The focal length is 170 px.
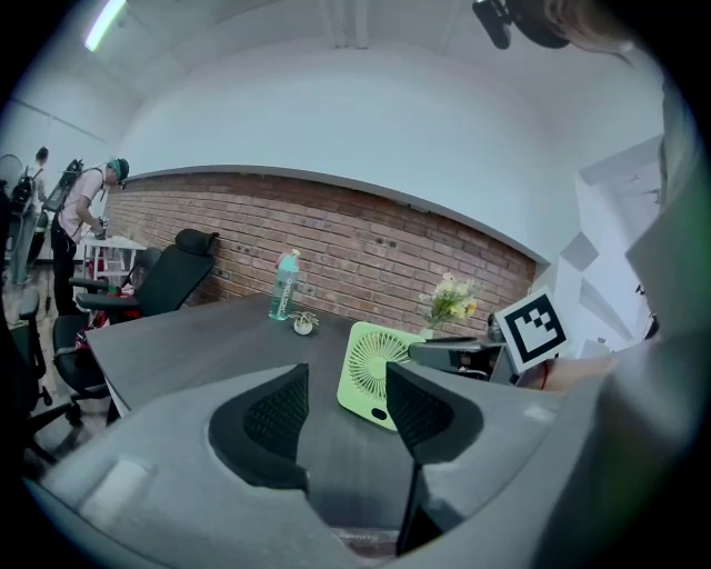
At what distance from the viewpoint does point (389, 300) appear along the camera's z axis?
89.1cm

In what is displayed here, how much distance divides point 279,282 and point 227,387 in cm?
57.3

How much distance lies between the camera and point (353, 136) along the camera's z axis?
70.9 centimetres

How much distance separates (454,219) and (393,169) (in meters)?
0.42

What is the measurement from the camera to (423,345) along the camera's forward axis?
200 mm

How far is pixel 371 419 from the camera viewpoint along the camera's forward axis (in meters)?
0.25

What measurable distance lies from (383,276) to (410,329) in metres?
0.34

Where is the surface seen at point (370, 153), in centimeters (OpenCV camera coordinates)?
(8.3, -64.4, 71.4)

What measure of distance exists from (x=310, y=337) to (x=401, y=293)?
1.778 ft

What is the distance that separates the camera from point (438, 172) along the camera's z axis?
2.324ft

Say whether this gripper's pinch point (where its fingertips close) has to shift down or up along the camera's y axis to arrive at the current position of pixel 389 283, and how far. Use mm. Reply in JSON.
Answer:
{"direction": "up", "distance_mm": 46}

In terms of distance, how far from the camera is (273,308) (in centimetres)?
61.2

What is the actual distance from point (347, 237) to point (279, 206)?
1.457ft

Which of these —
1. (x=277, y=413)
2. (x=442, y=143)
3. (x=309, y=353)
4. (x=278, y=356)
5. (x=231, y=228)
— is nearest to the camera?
(x=277, y=413)

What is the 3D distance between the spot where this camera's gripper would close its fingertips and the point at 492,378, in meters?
0.14

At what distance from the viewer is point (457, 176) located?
2.313 feet

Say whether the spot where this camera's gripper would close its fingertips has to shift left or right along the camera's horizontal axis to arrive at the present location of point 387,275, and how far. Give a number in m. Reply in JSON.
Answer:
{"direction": "right", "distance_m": 0.170}

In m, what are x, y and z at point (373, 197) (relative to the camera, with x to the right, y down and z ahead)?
(0.110, -0.470, 0.859)

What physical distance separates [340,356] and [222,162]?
1249 mm

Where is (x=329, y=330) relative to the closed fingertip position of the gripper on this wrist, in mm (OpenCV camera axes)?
(-108, 143, 554)

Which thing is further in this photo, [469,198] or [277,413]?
[469,198]

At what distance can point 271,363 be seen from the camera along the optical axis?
34.8cm

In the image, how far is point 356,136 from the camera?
2.324 feet

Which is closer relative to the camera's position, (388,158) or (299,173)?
(388,158)

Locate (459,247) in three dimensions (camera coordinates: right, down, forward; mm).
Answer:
(607, -203, 861)

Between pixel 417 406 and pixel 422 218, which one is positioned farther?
pixel 422 218

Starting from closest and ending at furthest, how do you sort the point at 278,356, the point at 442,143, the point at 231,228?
the point at 278,356
the point at 442,143
the point at 231,228
